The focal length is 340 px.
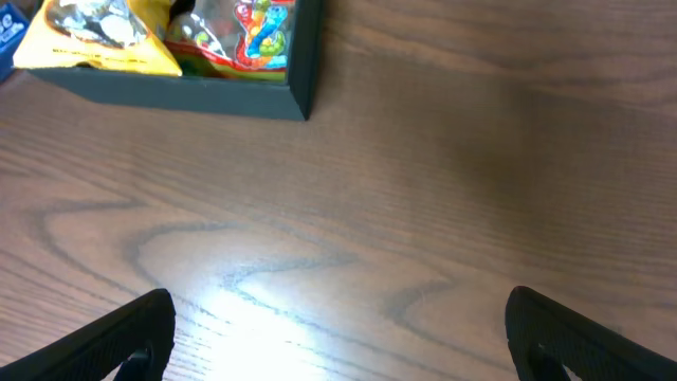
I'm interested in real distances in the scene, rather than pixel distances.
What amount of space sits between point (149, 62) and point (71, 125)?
0.14 meters

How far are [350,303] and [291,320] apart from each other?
0.168 ft

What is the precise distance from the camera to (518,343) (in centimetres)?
8.7

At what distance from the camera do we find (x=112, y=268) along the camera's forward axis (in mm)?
299

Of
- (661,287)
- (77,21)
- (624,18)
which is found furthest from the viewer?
(624,18)

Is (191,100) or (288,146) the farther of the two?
(288,146)

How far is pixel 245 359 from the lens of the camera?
283 mm

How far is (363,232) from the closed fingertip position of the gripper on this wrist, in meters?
0.20

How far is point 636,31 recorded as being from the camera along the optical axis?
11.60 inches

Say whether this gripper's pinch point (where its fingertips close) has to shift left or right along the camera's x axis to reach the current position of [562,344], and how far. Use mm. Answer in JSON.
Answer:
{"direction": "right", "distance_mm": 47}

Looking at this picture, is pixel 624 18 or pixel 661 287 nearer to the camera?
pixel 661 287

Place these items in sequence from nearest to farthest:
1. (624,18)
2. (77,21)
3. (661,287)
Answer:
(77,21) < (661,287) < (624,18)

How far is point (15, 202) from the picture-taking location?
12.29 inches

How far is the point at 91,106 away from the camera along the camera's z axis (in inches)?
12.55

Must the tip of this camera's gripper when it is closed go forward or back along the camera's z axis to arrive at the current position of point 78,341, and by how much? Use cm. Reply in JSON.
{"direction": "back", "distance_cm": 2.8}

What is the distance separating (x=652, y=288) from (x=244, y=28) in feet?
1.27

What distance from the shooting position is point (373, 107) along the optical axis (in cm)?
30.1

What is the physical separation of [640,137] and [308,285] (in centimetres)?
30.3

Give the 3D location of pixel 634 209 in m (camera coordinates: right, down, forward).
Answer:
(0.244, 0.016, 0.277)

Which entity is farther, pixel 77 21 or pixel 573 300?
pixel 573 300

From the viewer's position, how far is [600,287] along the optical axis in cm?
27.1

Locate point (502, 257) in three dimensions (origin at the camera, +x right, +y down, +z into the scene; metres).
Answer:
(0.137, 0.056, 0.279)

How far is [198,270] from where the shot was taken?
0.29m

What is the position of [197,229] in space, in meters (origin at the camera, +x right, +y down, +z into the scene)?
(-0.120, 0.035, 0.299)

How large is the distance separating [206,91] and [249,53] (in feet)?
0.19

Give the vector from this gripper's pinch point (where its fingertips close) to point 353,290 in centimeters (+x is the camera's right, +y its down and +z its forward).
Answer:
(1.6, 4.9, 18.9)
